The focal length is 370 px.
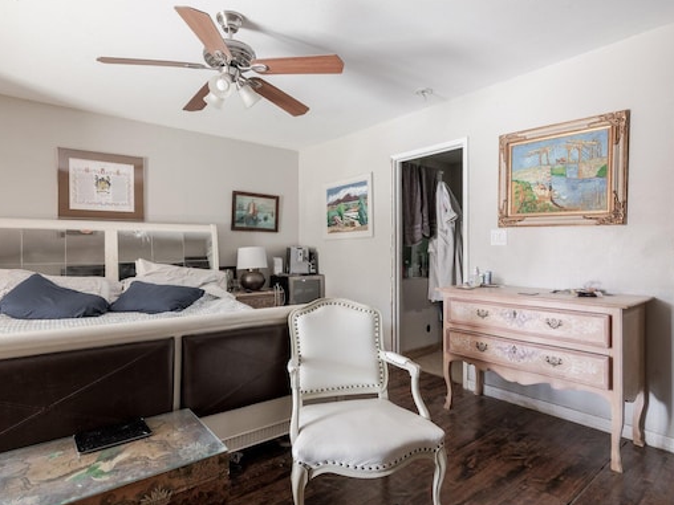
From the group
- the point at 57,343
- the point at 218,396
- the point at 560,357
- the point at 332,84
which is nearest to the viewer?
the point at 57,343

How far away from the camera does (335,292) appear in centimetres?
464

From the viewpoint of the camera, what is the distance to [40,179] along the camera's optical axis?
11.2 ft

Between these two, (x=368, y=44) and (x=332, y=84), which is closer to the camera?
(x=368, y=44)

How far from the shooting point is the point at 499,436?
2411mm

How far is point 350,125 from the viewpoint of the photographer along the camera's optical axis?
409 centimetres

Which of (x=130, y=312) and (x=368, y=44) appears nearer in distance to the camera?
(x=368, y=44)

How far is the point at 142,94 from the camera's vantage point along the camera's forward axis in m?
3.23

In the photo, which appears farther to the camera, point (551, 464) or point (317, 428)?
point (551, 464)

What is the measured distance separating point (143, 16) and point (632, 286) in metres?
3.42

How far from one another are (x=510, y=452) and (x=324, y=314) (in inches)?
54.4

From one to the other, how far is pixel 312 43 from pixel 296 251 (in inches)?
108

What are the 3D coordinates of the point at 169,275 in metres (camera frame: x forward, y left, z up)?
(3.67, 1.69, -0.23)

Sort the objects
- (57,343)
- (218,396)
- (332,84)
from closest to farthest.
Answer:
(57,343)
(218,396)
(332,84)

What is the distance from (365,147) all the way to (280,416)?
306 centimetres

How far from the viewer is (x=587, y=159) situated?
8.52ft

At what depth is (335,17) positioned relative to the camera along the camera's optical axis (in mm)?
2162

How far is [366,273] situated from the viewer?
4239mm

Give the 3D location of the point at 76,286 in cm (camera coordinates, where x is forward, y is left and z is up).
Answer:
(321, 230, -30)

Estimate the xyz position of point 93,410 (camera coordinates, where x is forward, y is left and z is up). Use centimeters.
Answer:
(153, 102, -66)

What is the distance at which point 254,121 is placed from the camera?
3.96m

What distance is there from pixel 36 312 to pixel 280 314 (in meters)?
2.01

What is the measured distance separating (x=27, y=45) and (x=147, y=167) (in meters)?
1.65
